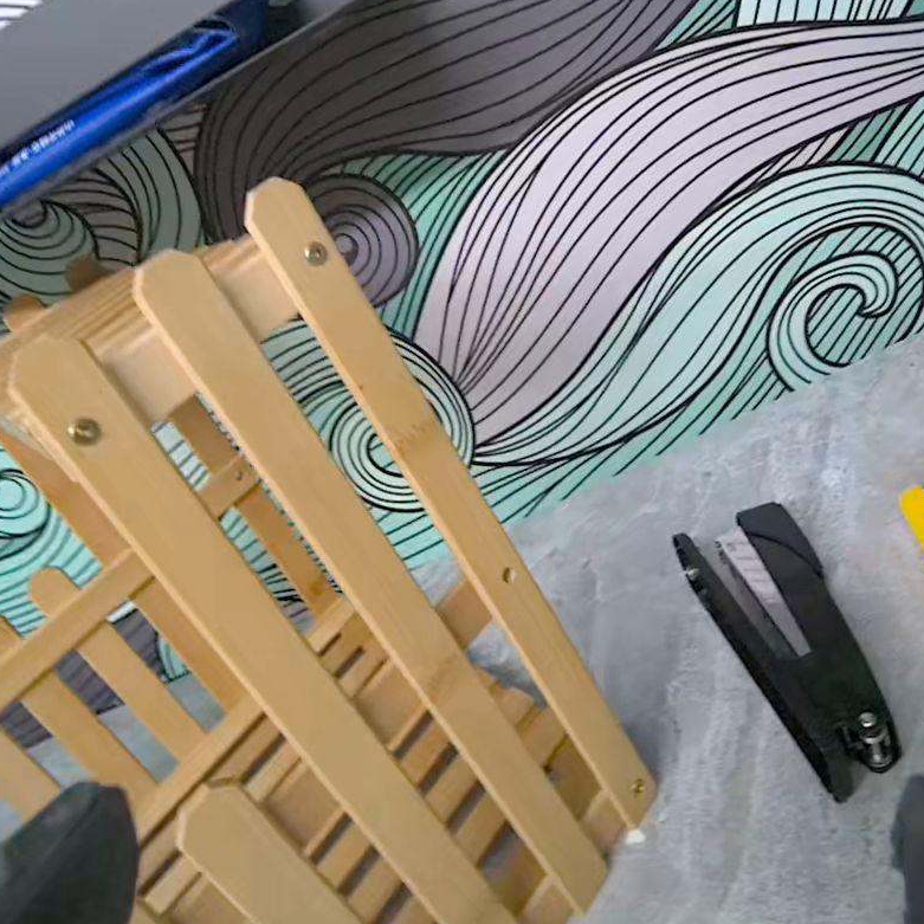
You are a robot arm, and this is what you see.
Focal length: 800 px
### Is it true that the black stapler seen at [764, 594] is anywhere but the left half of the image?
Yes.

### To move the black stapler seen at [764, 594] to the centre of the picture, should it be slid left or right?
Left.

